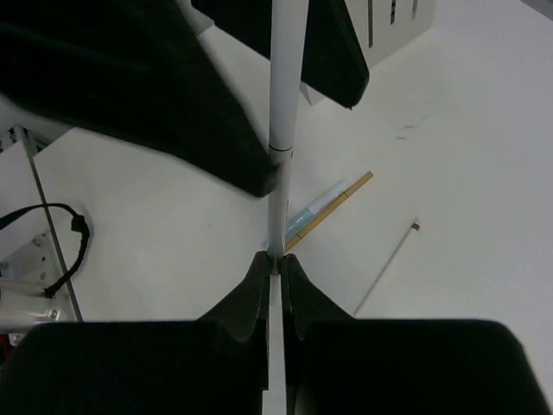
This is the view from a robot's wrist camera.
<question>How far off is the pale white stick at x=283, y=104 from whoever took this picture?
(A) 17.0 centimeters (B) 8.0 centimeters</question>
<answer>B</answer>
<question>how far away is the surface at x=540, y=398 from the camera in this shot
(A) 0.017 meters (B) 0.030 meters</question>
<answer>B</answer>
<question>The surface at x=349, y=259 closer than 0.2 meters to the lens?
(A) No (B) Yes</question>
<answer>A</answer>
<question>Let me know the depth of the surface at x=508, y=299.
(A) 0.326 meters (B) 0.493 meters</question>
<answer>A</answer>
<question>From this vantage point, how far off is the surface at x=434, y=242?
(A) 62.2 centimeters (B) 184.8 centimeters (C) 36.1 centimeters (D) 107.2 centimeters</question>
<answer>C</answer>
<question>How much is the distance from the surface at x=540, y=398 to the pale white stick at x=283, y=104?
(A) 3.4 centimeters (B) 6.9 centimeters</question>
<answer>B</answer>
